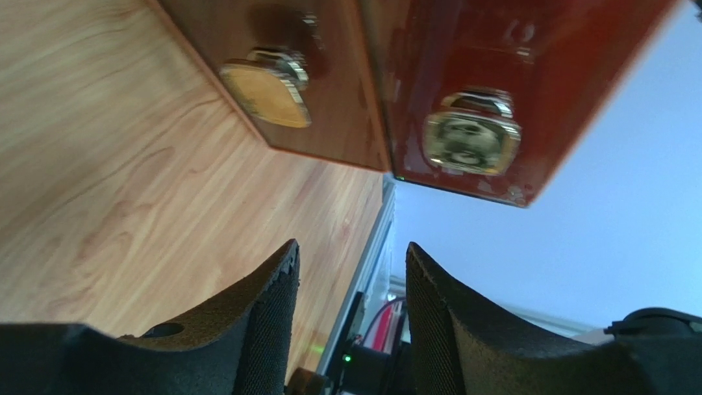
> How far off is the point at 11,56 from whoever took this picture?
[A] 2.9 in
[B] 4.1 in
B
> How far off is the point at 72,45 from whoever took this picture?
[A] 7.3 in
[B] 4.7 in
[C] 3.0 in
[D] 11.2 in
B
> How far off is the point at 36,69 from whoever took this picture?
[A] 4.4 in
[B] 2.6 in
A
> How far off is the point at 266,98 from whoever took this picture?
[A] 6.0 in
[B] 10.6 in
A
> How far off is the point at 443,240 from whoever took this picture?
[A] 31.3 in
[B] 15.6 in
A
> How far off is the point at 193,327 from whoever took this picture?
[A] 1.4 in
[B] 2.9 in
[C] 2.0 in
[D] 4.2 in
B
